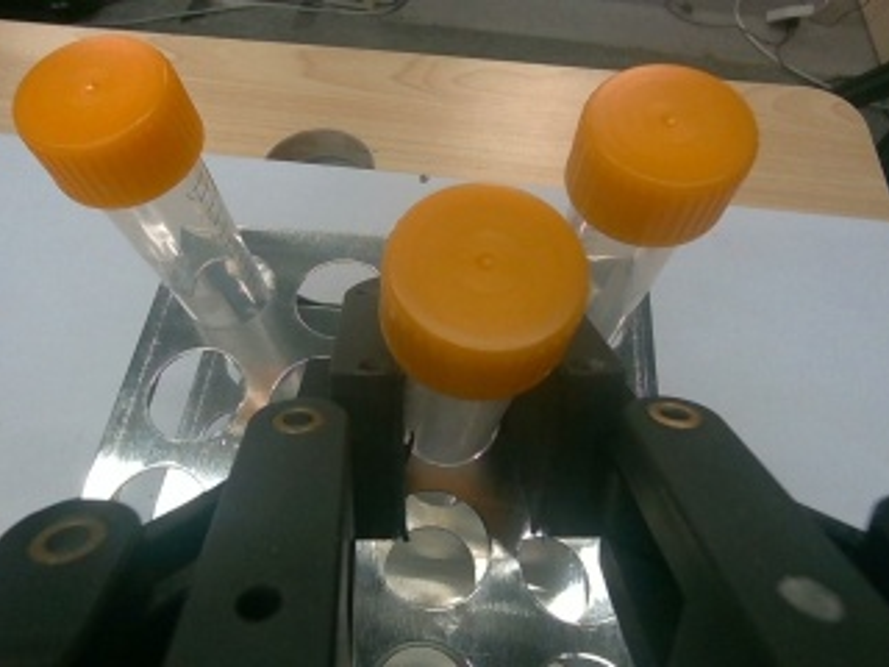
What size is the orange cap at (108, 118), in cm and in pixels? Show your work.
Actual span ~ 2.1 cm
Opposite edges: (62, 49), (157, 192)
Span in pixels = sqrt((157 - 62)**2 + (192 - 49)**2) = 172 px
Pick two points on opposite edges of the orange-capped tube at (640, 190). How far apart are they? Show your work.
Actual span ~ 1.9 cm
Opposite edges: (575, 137), (696, 235)
Span in pixels = sqrt((696 - 575)**2 + (235 - 137)**2) = 156 px
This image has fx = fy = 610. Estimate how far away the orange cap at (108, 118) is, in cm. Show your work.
Distance = focal length * actual span / span in pixels = 610 * 2.1 / 172 = 7.4 cm
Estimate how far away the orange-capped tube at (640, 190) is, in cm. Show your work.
Distance = focal length * actual span / span in pixels = 610 * 1.9 / 156 = 7.4 cm
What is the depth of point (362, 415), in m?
0.078
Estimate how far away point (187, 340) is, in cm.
11.4
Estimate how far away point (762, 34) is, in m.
1.405
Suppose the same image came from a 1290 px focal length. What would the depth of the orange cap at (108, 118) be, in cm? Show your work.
Distance = focal length * actual span / span in pixels = 1290 * 2.1 / 172 = 15.8 cm
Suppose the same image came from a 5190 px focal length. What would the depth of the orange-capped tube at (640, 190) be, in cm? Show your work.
Distance = focal length * actual span / span in pixels = 5190 * 1.9 / 156 = 63.2 cm
